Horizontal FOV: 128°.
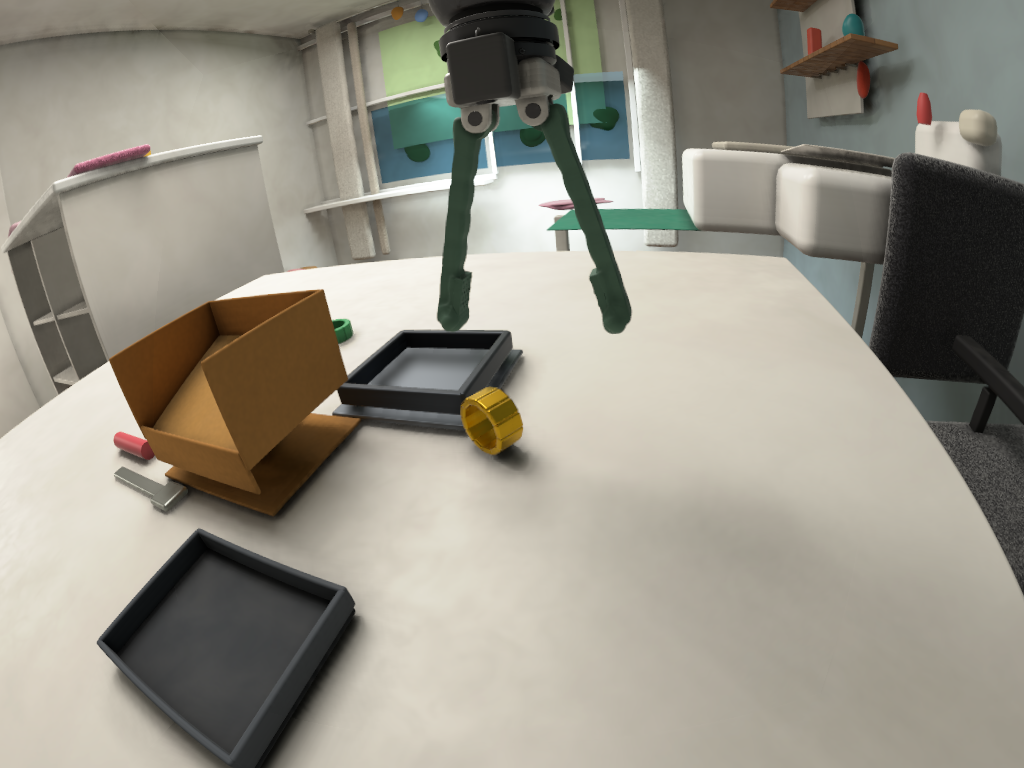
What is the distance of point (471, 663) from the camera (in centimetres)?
20.9

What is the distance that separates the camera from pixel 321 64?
3.290m

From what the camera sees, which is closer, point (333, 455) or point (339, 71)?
point (333, 455)

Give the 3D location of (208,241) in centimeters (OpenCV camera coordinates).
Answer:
(-106.0, -49.8, 129.9)

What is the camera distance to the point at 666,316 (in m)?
0.590

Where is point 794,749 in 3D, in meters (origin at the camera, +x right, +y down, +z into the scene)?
(0.131, 0.169, 0.134)

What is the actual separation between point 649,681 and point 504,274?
760 mm

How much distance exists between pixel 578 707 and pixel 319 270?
4.010 ft

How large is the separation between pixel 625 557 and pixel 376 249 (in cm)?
463.3

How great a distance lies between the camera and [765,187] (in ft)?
3.138

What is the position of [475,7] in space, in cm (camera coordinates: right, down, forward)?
(-1.9, -20.1, 18.6)

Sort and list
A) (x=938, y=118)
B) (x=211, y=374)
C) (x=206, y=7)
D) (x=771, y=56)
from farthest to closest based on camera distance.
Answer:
1. (x=771, y=56)
2. (x=206, y=7)
3. (x=938, y=118)
4. (x=211, y=374)

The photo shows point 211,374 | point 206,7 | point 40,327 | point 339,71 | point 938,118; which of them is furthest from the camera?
point 339,71

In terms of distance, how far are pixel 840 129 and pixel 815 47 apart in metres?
0.512

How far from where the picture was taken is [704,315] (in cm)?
58.2

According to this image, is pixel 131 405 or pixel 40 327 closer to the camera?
pixel 131 405

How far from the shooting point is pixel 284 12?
261.8cm

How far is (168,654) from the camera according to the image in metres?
0.195

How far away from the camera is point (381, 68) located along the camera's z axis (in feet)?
11.217

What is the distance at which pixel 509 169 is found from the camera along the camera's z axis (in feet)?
11.949

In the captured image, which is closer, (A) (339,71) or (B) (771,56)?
(B) (771,56)

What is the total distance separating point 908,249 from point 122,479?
130.3cm

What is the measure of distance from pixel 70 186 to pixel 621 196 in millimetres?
3611
